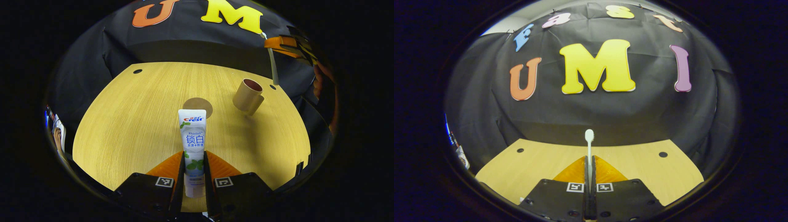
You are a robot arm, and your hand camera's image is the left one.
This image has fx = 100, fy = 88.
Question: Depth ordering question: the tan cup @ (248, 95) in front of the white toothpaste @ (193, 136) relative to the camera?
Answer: No.

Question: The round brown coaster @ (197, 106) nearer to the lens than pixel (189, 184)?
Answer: No.

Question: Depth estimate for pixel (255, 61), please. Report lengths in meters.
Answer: About 0.451 m.

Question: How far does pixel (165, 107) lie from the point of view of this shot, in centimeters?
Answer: About 28.0 cm.

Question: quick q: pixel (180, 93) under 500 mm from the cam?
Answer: Yes.

